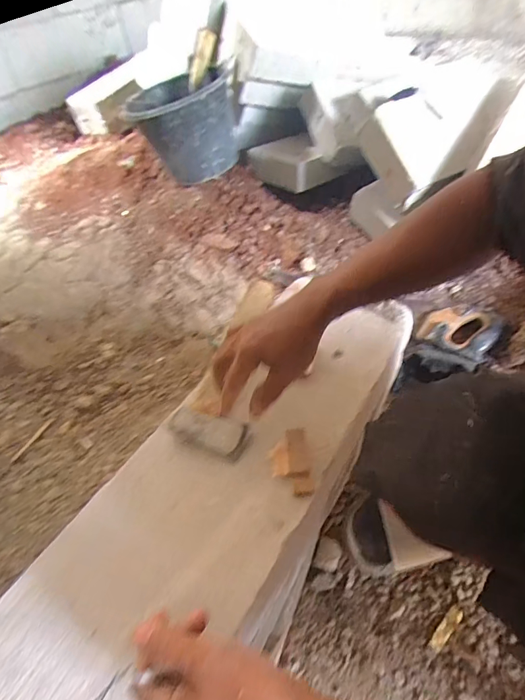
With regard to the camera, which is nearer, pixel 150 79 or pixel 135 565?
pixel 135 565

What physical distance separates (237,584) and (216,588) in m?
0.019

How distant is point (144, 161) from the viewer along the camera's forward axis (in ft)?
3.776

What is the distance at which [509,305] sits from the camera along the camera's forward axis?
81.8 centimetres

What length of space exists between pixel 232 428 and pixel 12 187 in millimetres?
1366

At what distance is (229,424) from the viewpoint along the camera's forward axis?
1.424 ft

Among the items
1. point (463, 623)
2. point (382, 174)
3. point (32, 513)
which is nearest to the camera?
point (463, 623)

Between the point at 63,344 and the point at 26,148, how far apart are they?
1189mm

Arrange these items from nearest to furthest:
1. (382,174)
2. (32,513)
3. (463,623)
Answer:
(463,623), (32,513), (382,174)

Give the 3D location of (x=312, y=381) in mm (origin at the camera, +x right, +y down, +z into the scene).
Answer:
(61, 39, 476)

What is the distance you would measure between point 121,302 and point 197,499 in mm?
676

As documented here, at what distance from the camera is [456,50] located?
206.5cm

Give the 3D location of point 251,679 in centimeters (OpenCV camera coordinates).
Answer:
(-0.7, 19.7, 23.2)

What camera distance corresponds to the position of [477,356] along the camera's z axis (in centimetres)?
74.0

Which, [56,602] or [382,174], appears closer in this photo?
[56,602]

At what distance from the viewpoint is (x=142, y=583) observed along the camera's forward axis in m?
0.337

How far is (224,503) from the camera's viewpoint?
1.269 feet

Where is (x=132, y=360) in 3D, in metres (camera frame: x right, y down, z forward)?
(-0.285, 0.024, 0.846)

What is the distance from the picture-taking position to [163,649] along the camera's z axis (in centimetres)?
25.5

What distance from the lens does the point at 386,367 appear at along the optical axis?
1.608 ft

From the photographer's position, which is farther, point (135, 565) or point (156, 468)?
point (156, 468)

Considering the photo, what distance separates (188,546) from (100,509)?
0.341 feet

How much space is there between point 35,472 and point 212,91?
849 mm
